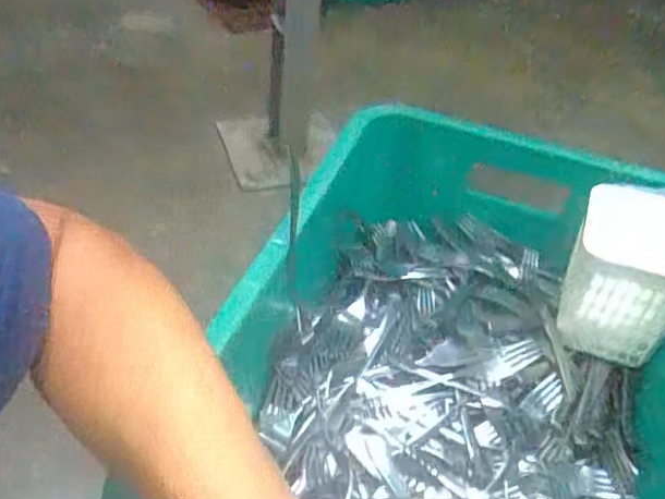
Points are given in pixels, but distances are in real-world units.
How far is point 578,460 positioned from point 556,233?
25.6cm

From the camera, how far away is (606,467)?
565 mm

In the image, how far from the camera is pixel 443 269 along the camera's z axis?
28.11 inches

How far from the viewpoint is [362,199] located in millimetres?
744

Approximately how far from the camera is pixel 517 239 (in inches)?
29.04

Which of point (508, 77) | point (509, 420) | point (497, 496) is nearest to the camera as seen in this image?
point (497, 496)

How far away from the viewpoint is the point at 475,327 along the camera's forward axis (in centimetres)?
63.6

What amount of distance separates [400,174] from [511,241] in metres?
0.15

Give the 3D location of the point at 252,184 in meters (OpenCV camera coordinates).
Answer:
(-0.211, -0.171, 1.689)

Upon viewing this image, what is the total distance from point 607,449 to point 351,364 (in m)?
0.24

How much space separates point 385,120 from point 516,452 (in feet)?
1.17

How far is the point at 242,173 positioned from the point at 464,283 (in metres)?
1.09

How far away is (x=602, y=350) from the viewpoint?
639mm

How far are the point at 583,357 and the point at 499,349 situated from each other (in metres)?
0.10

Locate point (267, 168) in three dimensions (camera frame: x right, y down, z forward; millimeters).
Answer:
(-172, -215, 1694)

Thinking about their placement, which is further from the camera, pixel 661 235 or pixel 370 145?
pixel 370 145

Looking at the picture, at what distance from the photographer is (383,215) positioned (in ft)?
2.47

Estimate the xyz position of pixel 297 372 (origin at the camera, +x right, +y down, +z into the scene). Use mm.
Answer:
(-31, 106, 554)

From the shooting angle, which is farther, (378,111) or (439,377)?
(378,111)

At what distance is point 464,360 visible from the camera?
1.995 feet

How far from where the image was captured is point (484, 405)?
1.939 feet

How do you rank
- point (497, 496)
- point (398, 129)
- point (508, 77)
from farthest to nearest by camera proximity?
1. point (508, 77)
2. point (398, 129)
3. point (497, 496)

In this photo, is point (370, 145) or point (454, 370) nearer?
point (454, 370)
